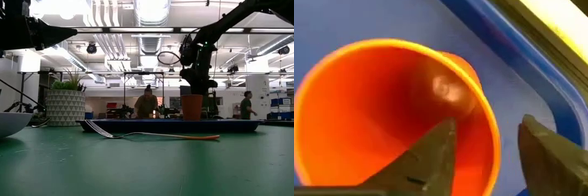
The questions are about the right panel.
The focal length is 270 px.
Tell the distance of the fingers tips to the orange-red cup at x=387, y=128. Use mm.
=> 67 millimeters.
